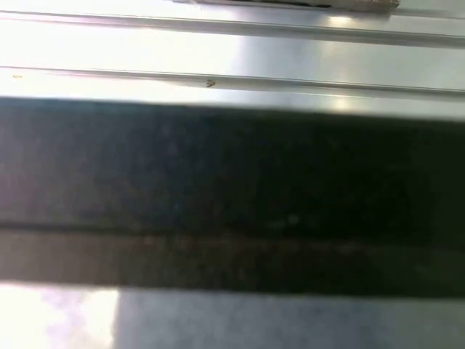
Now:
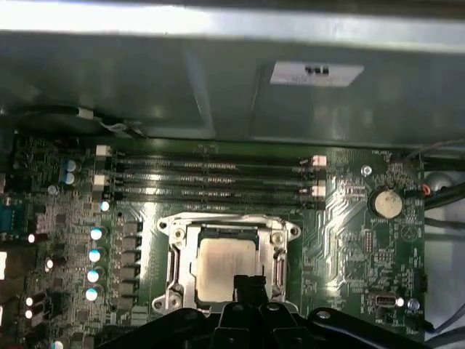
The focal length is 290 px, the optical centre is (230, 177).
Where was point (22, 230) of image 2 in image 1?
out of view
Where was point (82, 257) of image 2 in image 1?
out of view
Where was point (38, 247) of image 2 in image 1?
out of view
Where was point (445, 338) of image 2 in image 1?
out of view
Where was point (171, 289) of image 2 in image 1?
out of view
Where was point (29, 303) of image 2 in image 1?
out of view
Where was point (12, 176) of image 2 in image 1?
out of view
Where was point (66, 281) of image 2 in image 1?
out of view
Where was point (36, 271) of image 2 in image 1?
out of view
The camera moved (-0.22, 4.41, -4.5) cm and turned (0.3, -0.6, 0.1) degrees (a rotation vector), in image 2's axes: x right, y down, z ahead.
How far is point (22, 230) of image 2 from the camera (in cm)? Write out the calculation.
In image 1: out of view, so can't triangulate
Depth ≈ 20.5 cm
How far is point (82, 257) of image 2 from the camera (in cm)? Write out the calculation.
In image 1: out of view, so can't triangulate
Depth ≈ 20.4 cm
